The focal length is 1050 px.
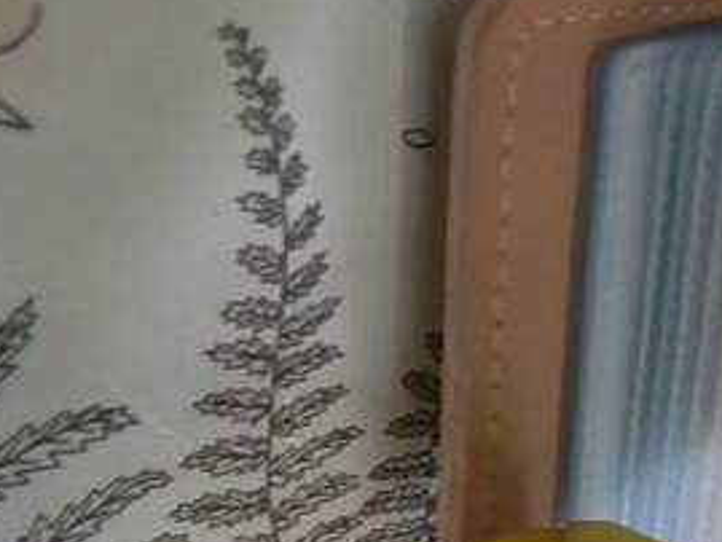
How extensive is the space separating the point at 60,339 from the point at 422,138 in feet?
0.097

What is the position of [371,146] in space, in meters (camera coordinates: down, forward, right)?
(-0.009, 0.079, 0.001)

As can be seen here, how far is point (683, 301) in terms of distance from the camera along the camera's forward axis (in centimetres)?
9.0

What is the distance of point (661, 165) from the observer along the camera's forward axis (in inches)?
3.32

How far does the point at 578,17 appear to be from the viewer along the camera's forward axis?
7.9cm

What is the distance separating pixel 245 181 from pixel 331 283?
0.039 feet

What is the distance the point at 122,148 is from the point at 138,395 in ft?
0.058

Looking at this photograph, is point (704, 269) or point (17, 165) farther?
point (704, 269)

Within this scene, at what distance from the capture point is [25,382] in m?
0.070

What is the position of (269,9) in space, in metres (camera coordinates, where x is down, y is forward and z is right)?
(-0.017, 0.070, -0.006)

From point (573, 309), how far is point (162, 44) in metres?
0.041

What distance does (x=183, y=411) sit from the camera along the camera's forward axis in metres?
0.078

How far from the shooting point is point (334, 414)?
0.087 meters

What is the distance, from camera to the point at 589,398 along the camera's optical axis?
9.1 cm

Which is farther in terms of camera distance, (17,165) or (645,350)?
(645,350)

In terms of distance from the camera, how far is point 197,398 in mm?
79

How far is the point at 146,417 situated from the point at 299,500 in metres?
0.017

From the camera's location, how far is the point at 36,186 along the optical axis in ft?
0.217

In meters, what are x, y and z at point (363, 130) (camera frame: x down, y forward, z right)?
(-0.010, 0.078, 0.000)
